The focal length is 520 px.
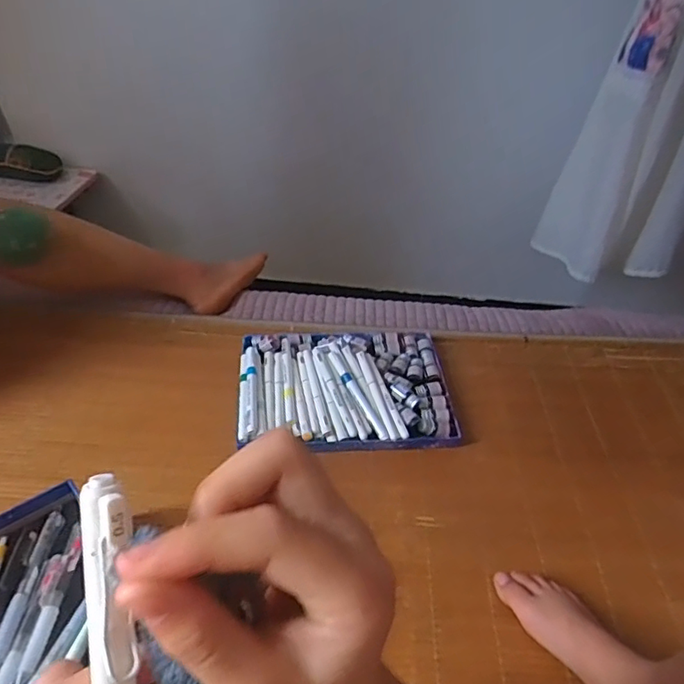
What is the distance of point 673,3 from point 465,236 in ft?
1.964

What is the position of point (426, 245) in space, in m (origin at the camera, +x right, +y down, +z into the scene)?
(0.234, -0.267, 1.441)

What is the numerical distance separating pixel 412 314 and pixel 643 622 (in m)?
0.498

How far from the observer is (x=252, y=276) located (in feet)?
2.933

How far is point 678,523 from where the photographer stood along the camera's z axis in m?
0.548

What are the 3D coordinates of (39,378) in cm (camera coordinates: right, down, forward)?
(-40.1, 4.8, 69.5)

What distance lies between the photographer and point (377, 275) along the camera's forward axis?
1.550 meters

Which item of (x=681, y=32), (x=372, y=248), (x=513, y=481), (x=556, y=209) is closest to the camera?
(x=513, y=481)

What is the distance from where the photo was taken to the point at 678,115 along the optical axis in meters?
0.992

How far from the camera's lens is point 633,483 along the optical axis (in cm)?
58.1

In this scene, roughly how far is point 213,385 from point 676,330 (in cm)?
68.2

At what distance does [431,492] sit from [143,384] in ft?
1.288

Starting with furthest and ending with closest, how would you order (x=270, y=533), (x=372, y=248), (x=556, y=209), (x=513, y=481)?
(x=372, y=248), (x=556, y=209), (x=513, y=481), (x=270, y=533)

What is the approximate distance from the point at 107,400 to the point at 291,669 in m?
0.599

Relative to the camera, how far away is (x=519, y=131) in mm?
1221

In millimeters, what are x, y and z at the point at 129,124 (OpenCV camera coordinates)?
(-587, -600, 1444)

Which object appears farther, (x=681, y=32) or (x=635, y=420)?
(x=681, y=32)

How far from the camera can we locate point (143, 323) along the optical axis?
2.572ft

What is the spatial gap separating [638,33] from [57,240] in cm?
105.1

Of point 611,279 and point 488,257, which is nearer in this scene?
point 611,279

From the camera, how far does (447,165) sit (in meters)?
1.371

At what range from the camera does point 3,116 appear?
51.18 inches

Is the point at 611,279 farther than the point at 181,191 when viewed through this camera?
No
